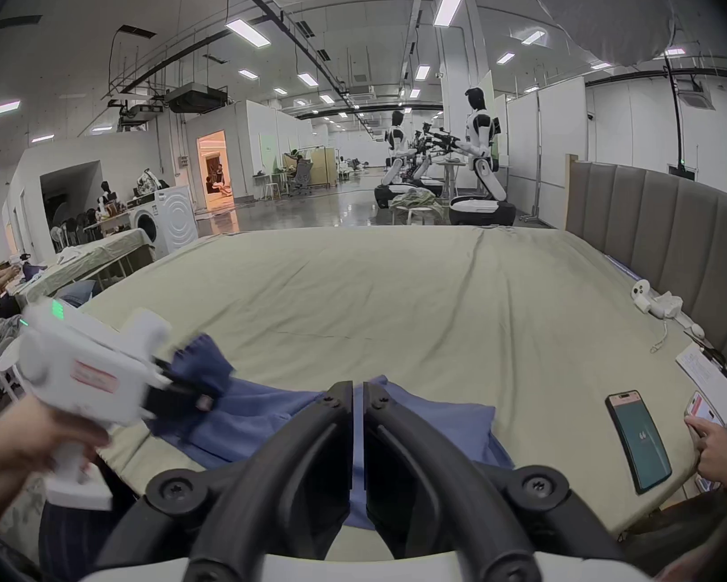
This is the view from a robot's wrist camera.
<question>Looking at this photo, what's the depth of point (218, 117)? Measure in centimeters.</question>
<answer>553.0 cm</answer>
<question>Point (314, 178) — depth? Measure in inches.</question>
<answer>287.7 in</answer>
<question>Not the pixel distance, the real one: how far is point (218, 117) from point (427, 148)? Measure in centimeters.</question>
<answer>635.0 cm</answer>
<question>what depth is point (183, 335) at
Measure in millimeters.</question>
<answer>436 mm</answer>
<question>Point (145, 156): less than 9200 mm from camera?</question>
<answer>Yes</answer>
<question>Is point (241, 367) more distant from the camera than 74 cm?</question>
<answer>No</answer>
